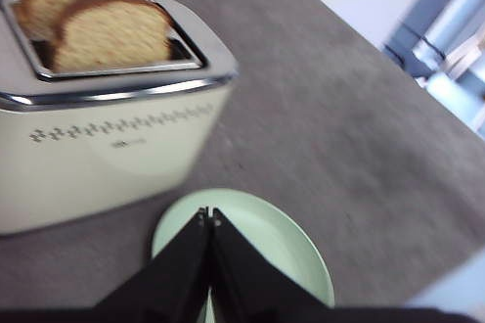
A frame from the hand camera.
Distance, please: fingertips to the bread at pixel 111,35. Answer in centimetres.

Roughly 26.4 centimetres

